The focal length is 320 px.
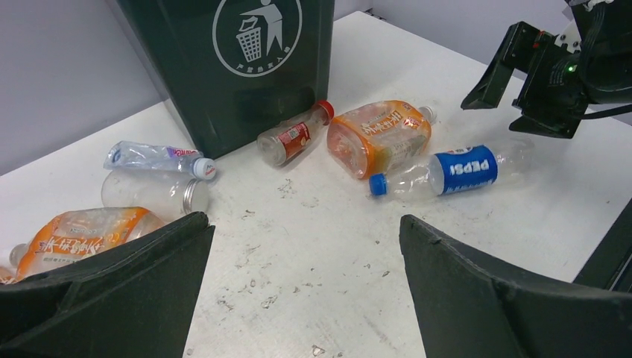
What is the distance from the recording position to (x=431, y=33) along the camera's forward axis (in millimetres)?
795

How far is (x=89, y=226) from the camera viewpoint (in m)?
0.392

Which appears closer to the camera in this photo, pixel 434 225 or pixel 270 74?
pixel 434 225

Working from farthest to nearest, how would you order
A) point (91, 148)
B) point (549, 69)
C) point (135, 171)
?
point (91, 148) > point (135, 171) > point (549, 69)

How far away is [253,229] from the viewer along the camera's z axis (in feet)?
1.484

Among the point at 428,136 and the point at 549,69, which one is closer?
the point at 549,69

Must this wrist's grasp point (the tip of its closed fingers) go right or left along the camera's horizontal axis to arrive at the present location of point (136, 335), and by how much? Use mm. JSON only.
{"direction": "left", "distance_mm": 44}

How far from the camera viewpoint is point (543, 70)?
1.225ft

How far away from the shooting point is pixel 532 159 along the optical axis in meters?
0.506

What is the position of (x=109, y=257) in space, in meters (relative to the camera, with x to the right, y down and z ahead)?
(-0.058, 0.021, 0.090)

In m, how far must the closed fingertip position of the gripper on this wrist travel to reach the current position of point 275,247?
0.297

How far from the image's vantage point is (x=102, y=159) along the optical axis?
551 millimetres

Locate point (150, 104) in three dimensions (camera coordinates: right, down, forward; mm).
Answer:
(-326, -156, 640)

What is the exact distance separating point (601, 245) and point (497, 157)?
6.55 inches

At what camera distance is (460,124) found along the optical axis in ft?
1.855

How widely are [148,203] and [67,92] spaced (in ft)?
0.956

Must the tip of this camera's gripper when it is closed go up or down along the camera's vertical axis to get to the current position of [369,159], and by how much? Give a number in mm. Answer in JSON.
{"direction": "up", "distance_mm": 49}

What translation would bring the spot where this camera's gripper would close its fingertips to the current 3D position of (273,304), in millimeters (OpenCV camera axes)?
(-43, 129, 236)

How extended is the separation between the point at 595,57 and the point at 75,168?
2.368 ft

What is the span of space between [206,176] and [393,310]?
0.321m

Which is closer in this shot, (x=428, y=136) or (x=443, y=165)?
(x=443, y=165)

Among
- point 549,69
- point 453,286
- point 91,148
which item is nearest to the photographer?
point 453,286

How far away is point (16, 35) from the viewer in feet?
1.502

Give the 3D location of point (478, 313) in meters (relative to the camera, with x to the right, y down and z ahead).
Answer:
(0.039, 0.031, 0.076)

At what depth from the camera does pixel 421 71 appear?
0.671 metres

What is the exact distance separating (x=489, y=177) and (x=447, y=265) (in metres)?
0.401

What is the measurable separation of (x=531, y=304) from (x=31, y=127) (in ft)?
2.319
